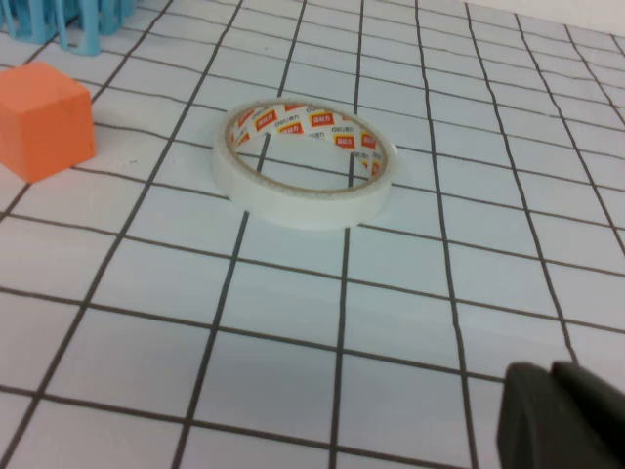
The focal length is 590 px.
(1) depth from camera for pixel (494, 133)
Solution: 36cm
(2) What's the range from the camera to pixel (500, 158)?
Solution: 34cm
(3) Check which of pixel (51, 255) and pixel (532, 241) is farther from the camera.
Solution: Pixel (532, 241)
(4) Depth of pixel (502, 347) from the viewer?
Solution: 23cm
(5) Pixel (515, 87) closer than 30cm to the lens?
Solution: No
